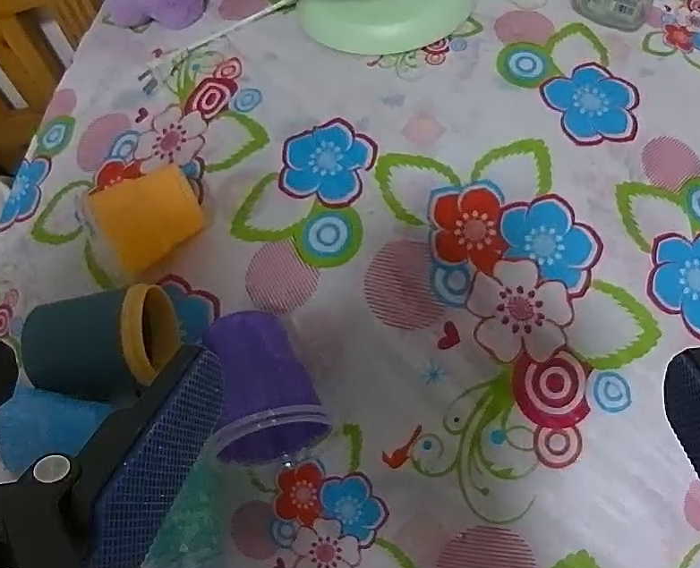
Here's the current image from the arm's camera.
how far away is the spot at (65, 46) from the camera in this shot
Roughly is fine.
about 69 cm
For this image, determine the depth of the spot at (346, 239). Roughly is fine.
about 39 cm
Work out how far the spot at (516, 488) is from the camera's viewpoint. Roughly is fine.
about 31 cm
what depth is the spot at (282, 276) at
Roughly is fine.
about 39 cm
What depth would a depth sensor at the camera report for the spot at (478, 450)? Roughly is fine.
about 32 cm
